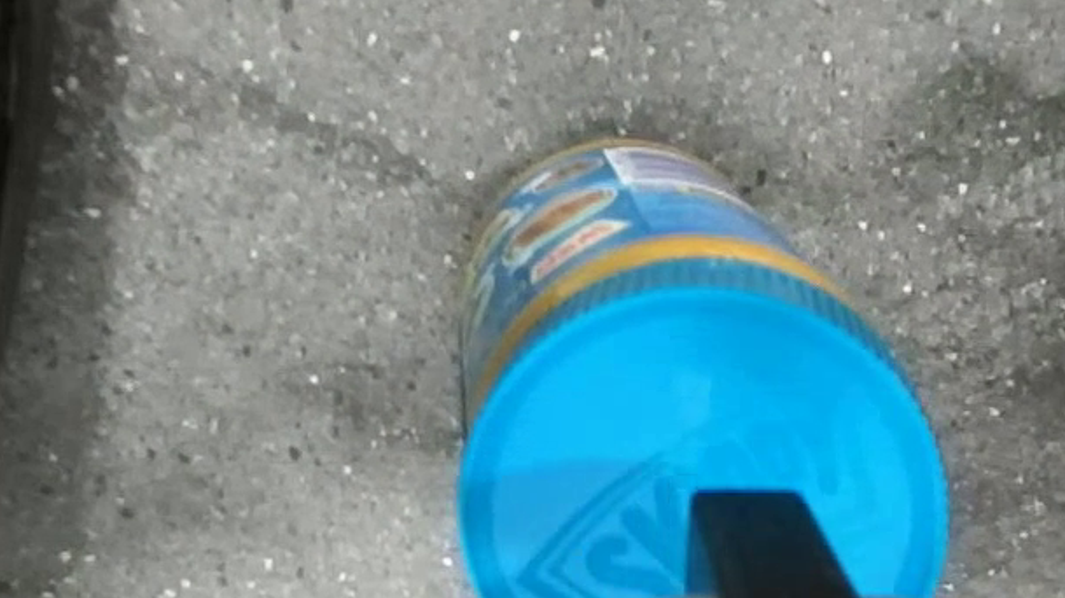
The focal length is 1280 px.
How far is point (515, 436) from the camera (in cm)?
18.6
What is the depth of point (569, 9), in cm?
28.4
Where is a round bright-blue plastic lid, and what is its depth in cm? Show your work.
Pixel: (686, 436)
Endpoints: (459, 488), (927, 424)
Span in pixels = sqrt((927 - 459)**2 + (488 - 424)**2) = 472 px
Physical span ~ 6.8 cm
Distance = focal length * physical span / span in pixels = 1280 * 6.8 / 472 = 18.4 cm
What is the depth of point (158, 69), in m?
0.284
